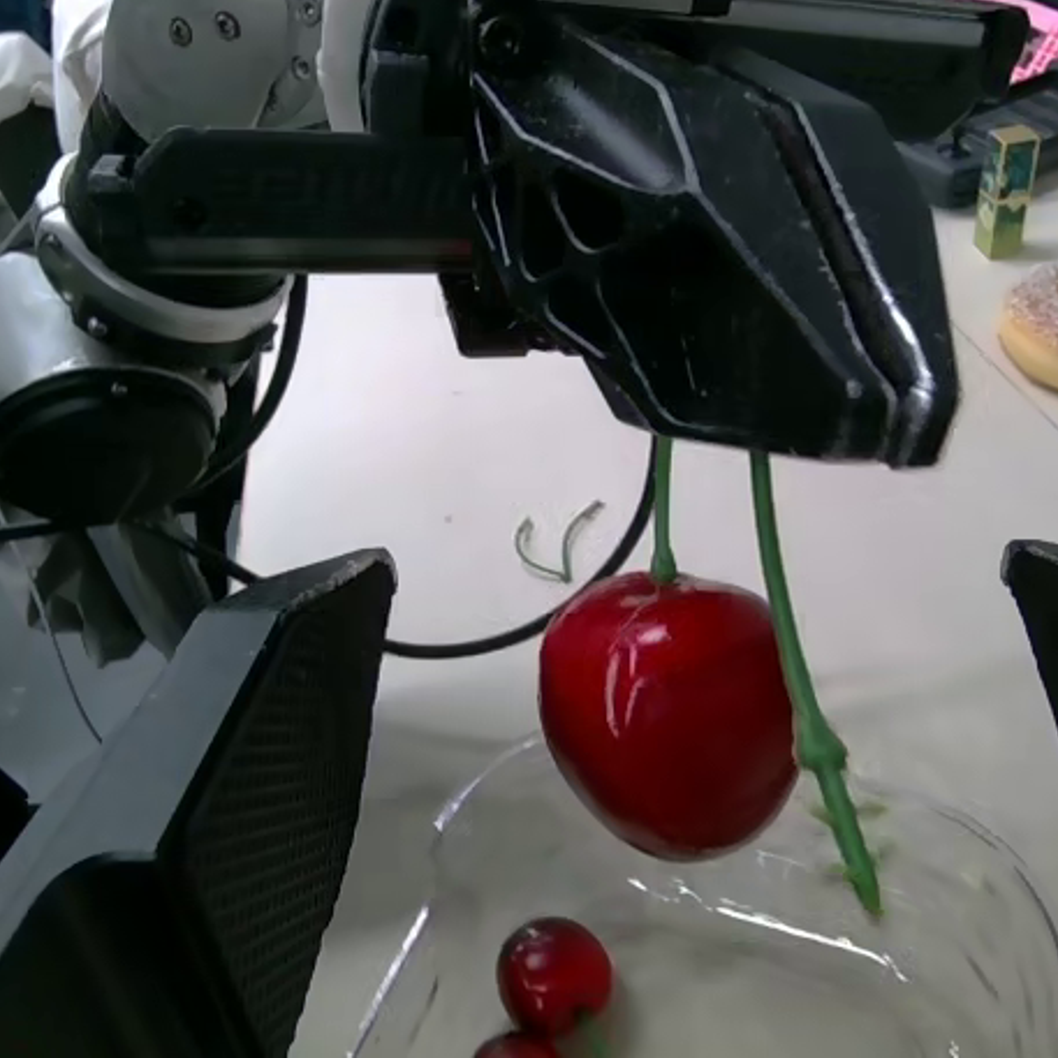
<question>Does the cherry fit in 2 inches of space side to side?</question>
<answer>Yes</answer>
